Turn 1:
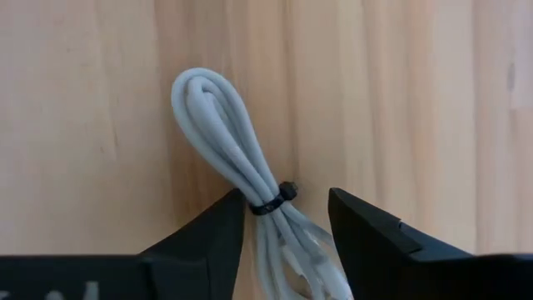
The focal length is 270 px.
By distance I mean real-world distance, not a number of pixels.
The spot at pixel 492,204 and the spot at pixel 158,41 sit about 0.184 m from each other.
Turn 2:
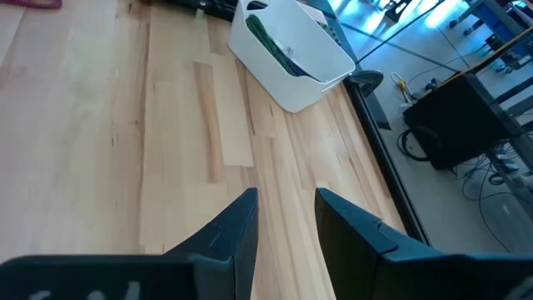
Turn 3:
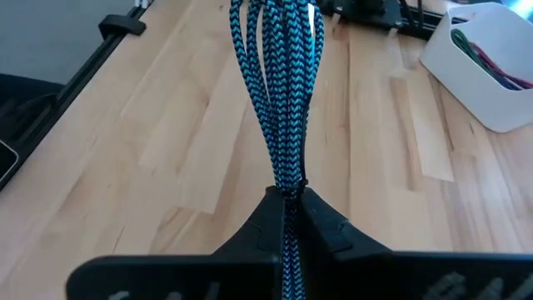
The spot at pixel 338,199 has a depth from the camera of 0.292 m.
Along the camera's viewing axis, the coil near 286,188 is 0.100 m out.
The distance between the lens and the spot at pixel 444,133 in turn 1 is 0.134 m.
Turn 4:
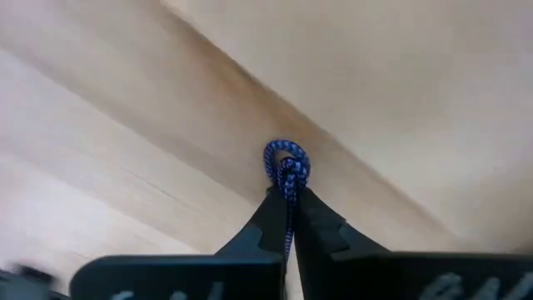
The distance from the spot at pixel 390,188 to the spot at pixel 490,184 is 0.037 m.
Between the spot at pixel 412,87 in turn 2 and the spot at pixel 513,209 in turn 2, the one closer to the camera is the spot at pixel 513,209 in turn 2.
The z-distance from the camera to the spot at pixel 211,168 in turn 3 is 0.290 m.
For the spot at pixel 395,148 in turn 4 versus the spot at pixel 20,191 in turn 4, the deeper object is the spot at pixel 20,191 in turn 4.
